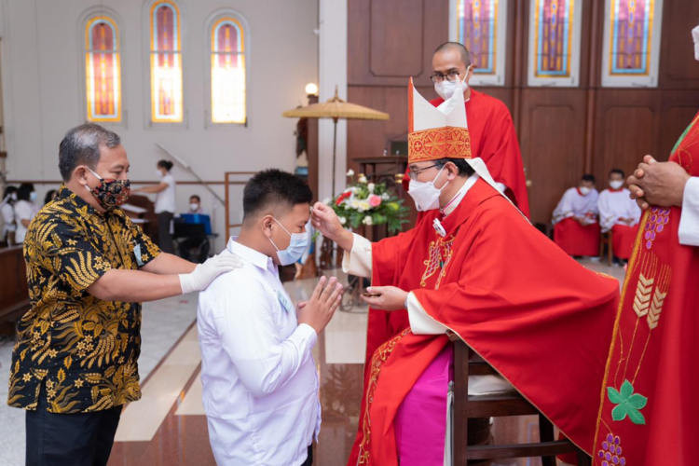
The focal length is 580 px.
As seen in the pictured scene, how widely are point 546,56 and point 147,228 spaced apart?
659cm

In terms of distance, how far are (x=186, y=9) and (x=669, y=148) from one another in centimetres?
856

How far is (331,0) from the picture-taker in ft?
25.2

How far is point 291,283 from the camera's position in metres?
7.11

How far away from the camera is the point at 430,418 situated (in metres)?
1.90

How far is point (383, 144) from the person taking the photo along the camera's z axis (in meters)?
7.95

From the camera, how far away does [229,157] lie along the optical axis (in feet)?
36.1

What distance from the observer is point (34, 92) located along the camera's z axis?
1092 cm

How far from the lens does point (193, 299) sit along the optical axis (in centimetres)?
716

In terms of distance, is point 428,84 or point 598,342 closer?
point 598,342

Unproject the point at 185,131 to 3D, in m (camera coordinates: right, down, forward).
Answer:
(-3.10, -1.90, 10.98)

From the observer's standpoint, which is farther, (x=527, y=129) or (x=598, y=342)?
(x=527, y=129)

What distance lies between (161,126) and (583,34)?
7.41 metres

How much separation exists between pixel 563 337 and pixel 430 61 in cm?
662

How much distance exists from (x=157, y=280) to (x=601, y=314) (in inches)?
57.6

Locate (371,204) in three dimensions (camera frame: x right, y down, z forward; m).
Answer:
(0.18, -0.23, 4.82)

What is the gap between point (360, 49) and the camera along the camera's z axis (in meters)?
7.79

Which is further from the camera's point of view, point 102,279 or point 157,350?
point 157,350

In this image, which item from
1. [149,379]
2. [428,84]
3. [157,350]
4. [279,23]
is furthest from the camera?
[279,23]

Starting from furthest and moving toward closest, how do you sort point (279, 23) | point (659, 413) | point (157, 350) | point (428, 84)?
point (279, 23), point (428, 84), point (157, 350), point (659, 413)

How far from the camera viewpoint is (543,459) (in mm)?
2316

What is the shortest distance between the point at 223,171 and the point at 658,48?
746cm

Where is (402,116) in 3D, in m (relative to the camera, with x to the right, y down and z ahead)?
(0.72, -1.59, 7.98)
